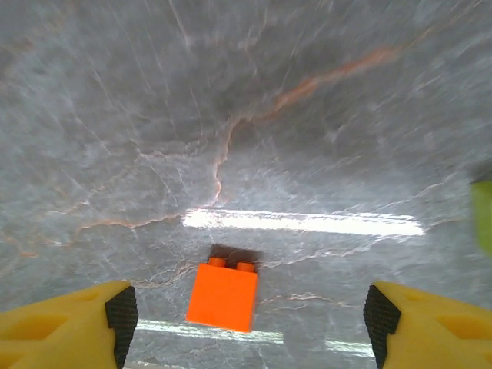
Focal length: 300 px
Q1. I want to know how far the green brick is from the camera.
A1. Maybe 130 mm.

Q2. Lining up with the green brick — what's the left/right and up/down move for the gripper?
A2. Roughly 101 mm right and 13 mm up.

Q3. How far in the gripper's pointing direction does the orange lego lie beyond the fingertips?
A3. Estimated 42 mm.

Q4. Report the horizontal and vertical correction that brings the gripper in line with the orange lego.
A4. Correction is 13 mm left and 45 mm down.

